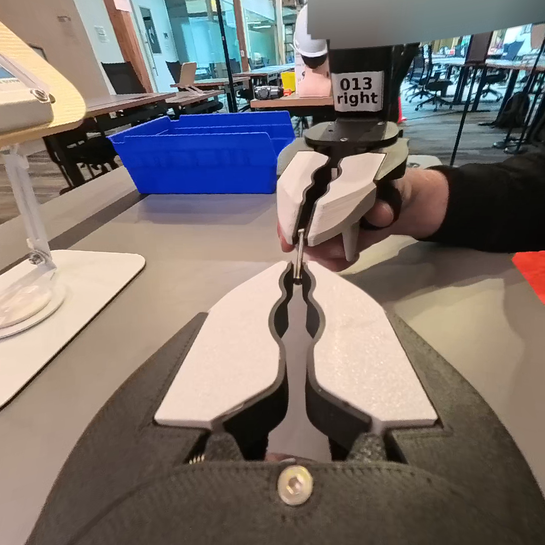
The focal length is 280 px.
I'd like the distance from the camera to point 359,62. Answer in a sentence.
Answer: Point 359,62 sits 20.5 cm from the camera.
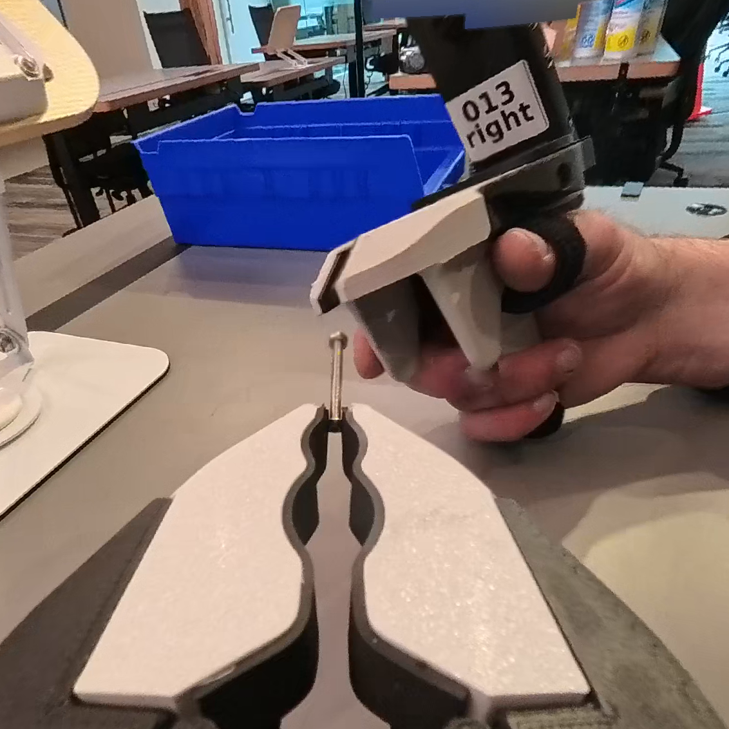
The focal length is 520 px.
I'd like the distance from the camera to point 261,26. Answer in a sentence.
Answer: Point 261,26 sits 433.0 cm from the camera.
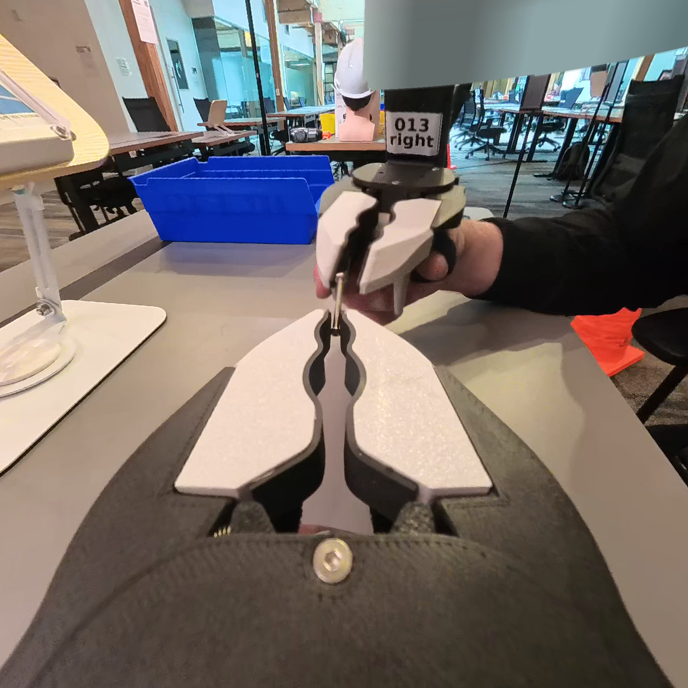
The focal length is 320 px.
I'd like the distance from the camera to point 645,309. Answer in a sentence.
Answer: Point 645,309 sits 146.1 cm from the camera.
